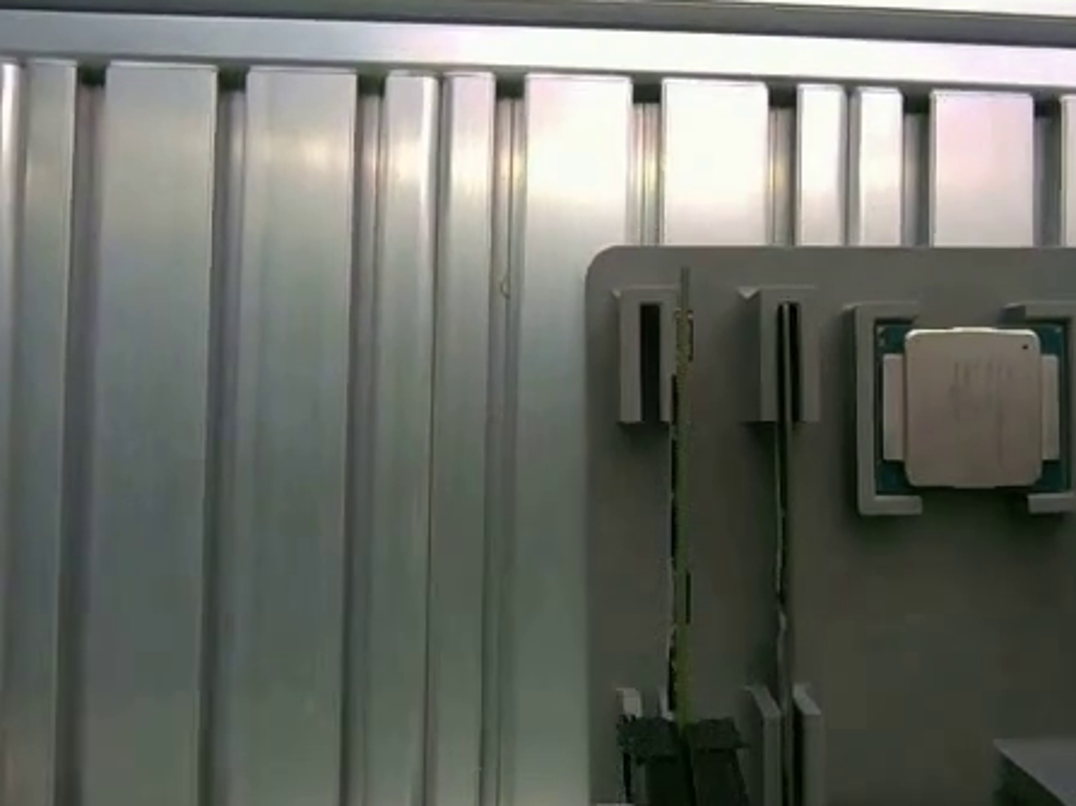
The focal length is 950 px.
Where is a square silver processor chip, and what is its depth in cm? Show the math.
Location: (976, 429)
Opposite edges: (973, 328), (973, 487)
Size in the image = 487 - 328 = 159 px
True size: about 4.3 cm
Depth = focal length * true size / size in the image = 950 * 4.3 / 159 = 25.7 cm
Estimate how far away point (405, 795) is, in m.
0.267
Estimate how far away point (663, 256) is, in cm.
26.8
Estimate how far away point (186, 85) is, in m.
0.269
